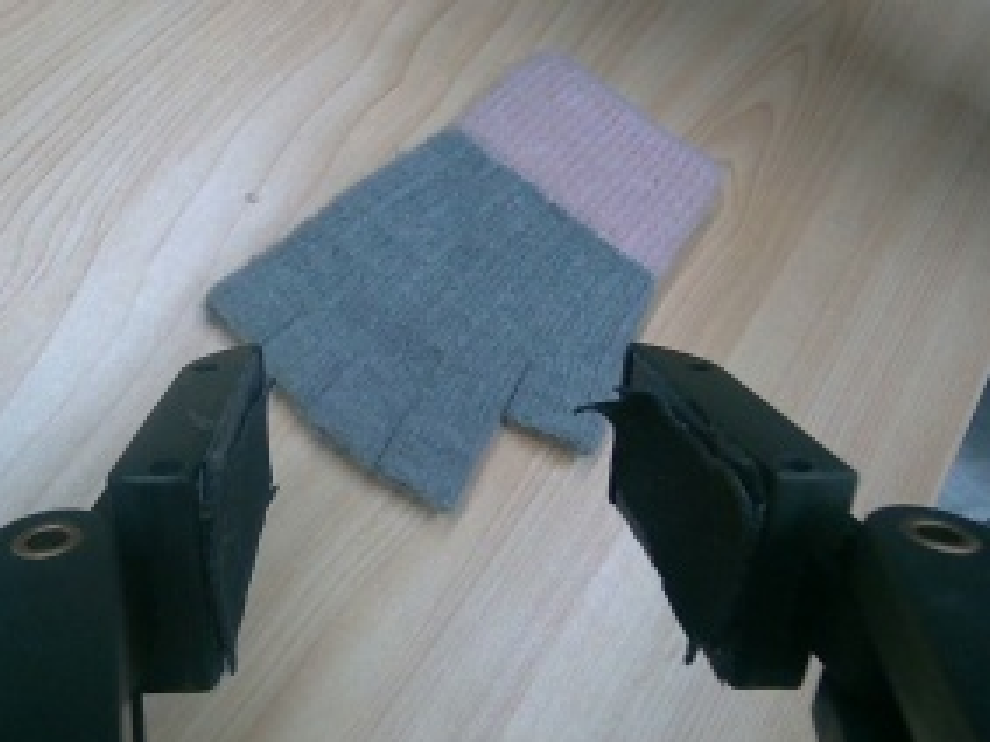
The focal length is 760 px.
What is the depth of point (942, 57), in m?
0.32
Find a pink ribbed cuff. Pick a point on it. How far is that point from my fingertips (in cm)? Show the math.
Where the fingertips would meet: pixel (459, 433), depth ≈ 11.2 cm
Pink ribbed cuff: pixel (617, 169), depth ≈ 26.6 cm
Forward = object depth − fingertip depth = 26.6 − 11.2 = 15.4 cm
Right of the fingertips ≈ 6.9 cm
Down from the fingertips ≈ -9.0 cm
Total distance = √(forward² + right² + down²) = √(15.4² + 6.9² + (-9.0)²) = 19.1 cm
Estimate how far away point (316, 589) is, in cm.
20.3
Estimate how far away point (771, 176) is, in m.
0.28
